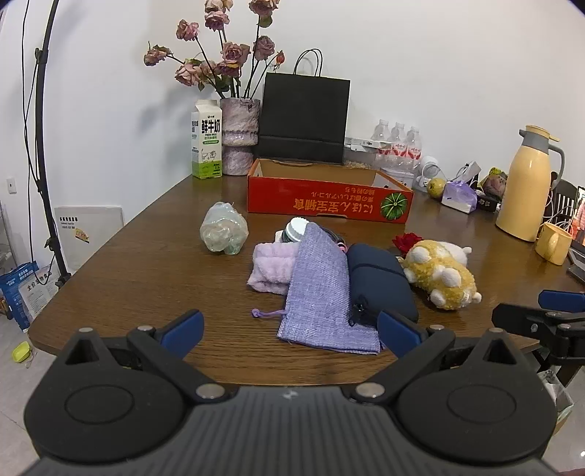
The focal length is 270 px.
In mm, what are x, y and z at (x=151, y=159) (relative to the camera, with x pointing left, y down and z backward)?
(514, -311, -882)

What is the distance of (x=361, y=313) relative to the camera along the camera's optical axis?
9.36 inches

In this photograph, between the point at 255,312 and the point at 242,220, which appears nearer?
the point at 255,312

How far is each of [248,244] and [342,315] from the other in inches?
7.73

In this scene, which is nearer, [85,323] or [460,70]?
[85,323]

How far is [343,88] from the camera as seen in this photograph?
2.303ft

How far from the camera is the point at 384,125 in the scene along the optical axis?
2.759 ft

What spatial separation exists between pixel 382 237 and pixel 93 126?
3.618ft

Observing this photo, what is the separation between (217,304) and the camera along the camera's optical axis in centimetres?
26.8

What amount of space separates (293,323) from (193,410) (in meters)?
0.191

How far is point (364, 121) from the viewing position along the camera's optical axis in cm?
85.5

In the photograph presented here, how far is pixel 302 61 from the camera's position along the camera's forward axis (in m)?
0.762

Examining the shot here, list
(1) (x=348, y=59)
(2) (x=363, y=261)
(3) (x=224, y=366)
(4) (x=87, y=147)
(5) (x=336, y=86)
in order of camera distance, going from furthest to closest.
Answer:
1. (4) (x=87, y=147)
2. (1) (x=348, y=59)
3. (5) (x=336, y=86)
4. (2) (x=363, y=261)
5. (3) (x=224, y=366)

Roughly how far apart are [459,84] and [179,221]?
3.535 feet

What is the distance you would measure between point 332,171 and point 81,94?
104.1 centimetres

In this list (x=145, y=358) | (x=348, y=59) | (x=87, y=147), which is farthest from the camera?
(x=87, y=147)

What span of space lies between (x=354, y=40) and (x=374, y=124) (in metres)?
0.317

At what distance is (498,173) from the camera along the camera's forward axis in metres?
0.816

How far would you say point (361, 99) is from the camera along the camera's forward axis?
0.822 meters

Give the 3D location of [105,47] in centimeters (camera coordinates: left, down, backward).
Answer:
(72.2, -76.4, -65.9)

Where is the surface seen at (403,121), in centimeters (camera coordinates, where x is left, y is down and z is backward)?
(-40.4, -44.1, -85.2)

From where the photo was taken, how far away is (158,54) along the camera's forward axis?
566 mm

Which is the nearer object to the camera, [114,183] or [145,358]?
[145,358]
